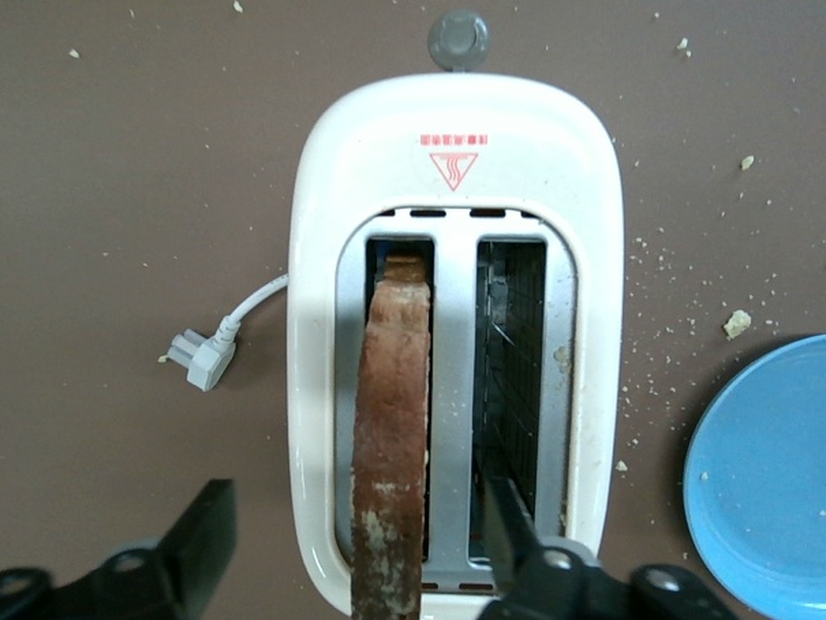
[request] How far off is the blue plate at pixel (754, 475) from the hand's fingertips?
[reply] About 32.1 cm.
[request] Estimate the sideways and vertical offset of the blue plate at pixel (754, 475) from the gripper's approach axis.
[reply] 25.3 cm right; 7.4 cm down.
